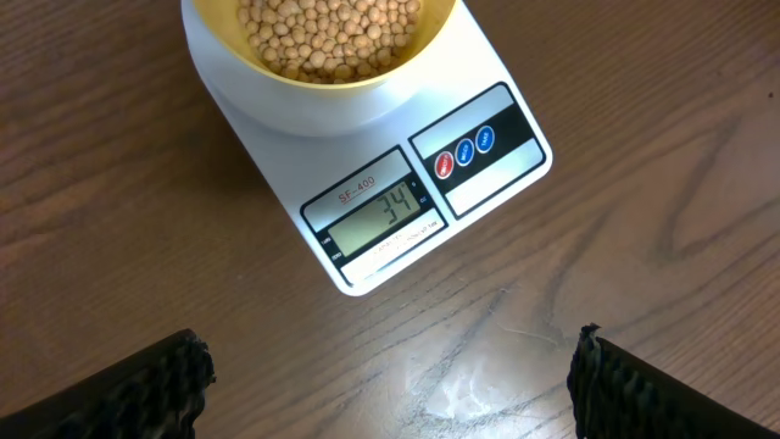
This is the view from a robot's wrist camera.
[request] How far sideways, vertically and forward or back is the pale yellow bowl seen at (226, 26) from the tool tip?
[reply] left: 7.4 cm, up: 7.2 cm, forward: 12.4 cm
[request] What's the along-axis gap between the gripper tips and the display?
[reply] 12.9 cm
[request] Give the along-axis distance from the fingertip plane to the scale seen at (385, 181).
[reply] 14.1 cm
